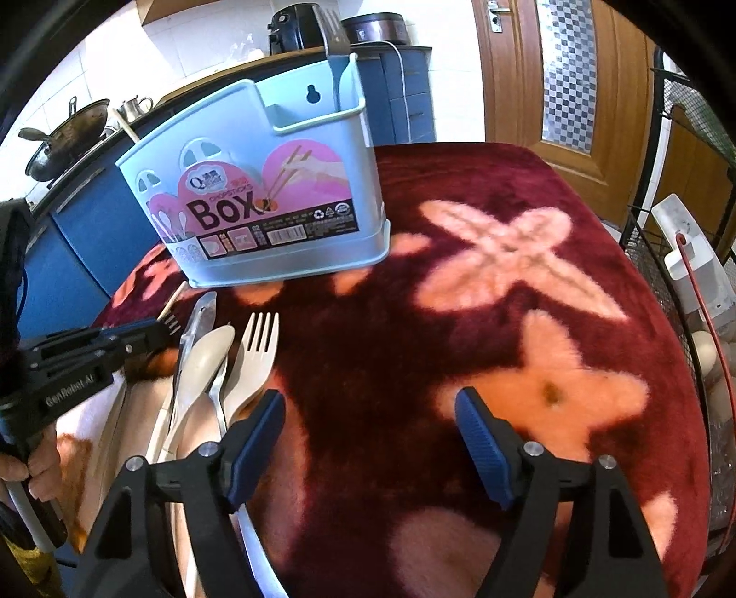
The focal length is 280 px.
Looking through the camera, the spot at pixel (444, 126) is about 123.1 cm away.
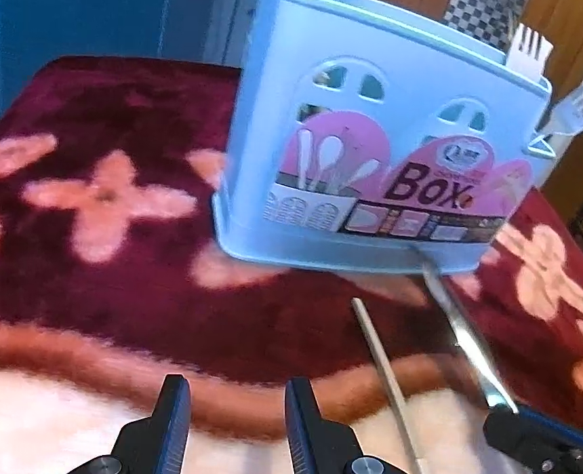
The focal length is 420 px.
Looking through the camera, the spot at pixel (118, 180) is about 24.6 cm away.
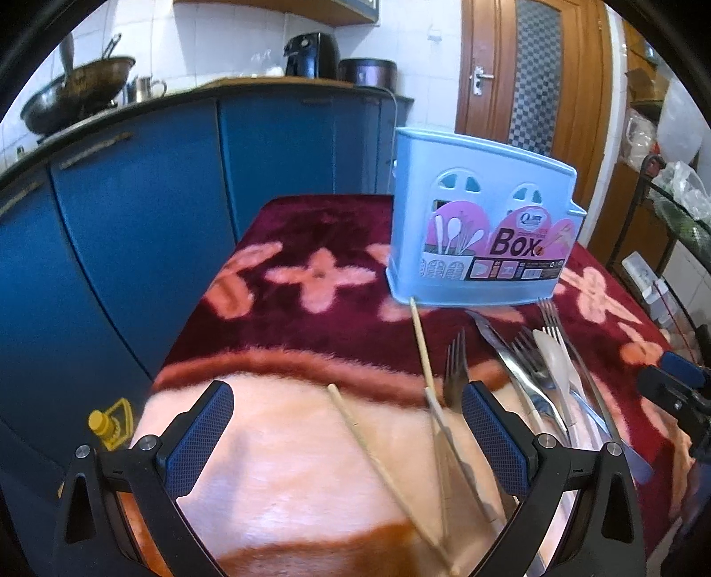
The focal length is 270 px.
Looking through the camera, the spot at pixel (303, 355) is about 17.8 cm away.
